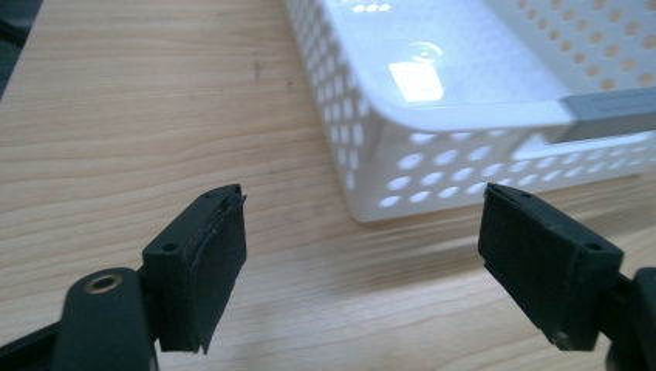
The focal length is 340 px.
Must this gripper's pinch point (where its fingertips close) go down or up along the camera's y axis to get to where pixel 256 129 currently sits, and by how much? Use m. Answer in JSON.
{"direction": "up", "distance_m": 0.042}

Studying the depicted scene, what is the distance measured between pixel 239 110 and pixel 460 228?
0.489ft

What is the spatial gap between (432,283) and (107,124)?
20.1 cm

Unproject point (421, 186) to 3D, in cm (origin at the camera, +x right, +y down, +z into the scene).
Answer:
(4.2, 0.0, 15.0)

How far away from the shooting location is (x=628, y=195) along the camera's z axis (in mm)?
200

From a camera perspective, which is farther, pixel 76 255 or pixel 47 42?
pixel 47 42

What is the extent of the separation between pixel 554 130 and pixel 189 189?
16.9 centimetres

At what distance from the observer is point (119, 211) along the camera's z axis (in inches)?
6.56

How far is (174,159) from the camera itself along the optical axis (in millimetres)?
187

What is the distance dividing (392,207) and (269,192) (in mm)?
65

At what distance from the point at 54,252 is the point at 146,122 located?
85 millimetres

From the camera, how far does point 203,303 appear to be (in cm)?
7.1

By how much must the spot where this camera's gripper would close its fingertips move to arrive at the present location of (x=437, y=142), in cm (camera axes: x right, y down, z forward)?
(3.0, -2.3, 0.8)

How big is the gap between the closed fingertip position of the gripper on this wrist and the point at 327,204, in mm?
67

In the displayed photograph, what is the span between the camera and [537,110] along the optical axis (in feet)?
0.400

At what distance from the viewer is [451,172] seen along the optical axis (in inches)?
5.64

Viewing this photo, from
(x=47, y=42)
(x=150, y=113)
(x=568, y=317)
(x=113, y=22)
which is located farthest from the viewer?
(x=113, y=22)

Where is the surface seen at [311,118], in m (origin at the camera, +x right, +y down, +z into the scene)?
(-0.011, -0.043, 0.215)

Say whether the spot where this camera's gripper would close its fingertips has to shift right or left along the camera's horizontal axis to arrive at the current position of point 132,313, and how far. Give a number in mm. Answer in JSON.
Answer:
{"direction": "left", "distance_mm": 42}

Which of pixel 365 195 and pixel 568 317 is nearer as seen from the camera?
pixel 568 317

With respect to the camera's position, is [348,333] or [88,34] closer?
[348,333]

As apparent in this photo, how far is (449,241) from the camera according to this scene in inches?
6.77

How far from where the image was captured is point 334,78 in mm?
161

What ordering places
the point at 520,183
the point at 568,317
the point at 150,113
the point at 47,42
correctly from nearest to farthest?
the point at 568,317
the point at 520,183
the point at 150,113
the point at 47,42

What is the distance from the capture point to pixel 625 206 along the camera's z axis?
0.640ft

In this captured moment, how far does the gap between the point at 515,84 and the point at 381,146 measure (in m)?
0.189

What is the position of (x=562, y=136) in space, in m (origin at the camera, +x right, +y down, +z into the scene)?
(0.091, -0.019, 0.130)
